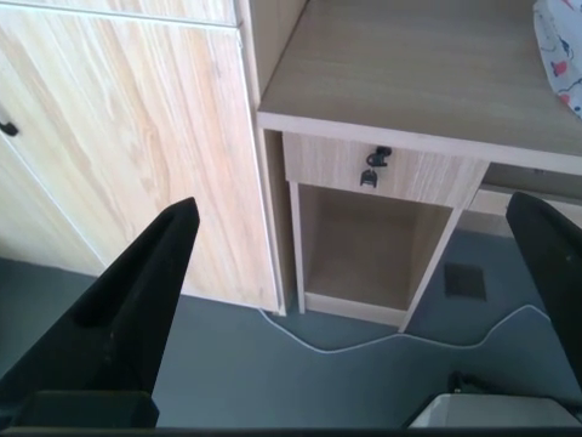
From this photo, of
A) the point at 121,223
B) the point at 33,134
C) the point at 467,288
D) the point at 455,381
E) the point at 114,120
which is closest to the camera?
the point at 114,120

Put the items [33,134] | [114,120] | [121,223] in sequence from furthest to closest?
[121,223]
[33,134]
[114,120]

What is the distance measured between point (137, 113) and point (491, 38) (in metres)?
0.580

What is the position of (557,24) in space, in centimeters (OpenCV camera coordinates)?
(35.9, -26.1, 51.9)

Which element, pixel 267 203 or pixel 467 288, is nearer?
pixel 267 203

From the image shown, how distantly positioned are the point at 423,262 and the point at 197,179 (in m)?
0.499

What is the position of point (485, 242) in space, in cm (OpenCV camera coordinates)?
(62.1, 7.7, 123.3)

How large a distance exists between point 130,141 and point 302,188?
29.2cm

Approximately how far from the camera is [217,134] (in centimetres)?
59.2

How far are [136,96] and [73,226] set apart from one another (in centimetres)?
46.1

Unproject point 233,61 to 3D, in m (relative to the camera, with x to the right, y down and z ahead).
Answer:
(-0.070, -0.192, 0.496)

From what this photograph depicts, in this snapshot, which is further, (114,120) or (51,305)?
(51,305)

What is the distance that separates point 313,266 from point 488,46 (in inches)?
25.16

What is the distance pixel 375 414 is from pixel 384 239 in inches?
17.61

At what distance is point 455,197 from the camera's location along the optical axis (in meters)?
0.602

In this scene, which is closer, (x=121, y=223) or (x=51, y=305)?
(x=121, y=223)

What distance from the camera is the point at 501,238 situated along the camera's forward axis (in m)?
1.240

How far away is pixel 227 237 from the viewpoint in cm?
80.1

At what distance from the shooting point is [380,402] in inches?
37.89

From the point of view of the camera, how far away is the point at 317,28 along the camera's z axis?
673 millimetres

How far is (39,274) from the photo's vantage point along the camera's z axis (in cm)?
122.6

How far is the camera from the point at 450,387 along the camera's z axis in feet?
3.192

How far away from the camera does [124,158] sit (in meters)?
0.679
